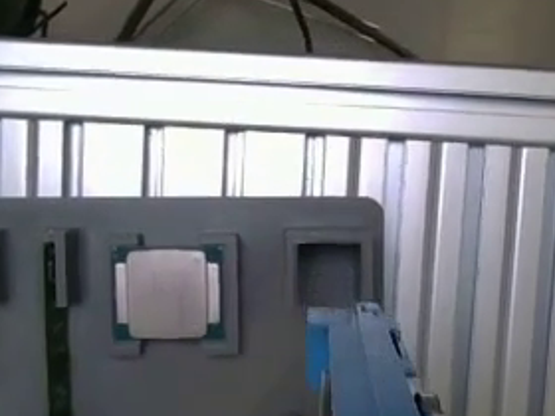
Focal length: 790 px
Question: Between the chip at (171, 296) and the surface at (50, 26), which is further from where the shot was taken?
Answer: surface at (50, 26)

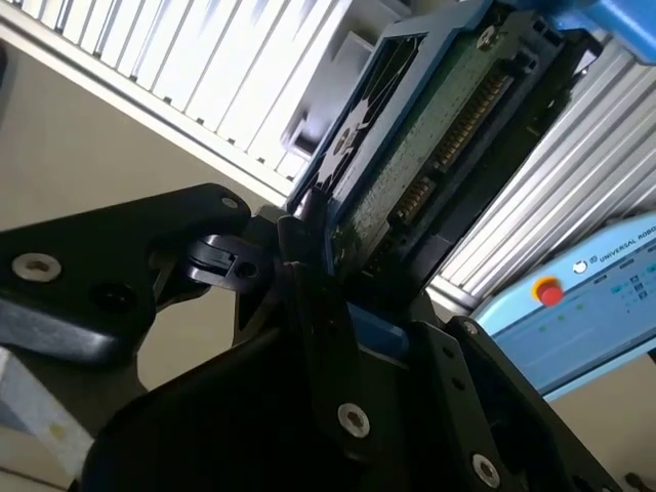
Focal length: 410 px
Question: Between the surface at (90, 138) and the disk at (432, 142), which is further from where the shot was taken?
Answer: surface at (90, 138)

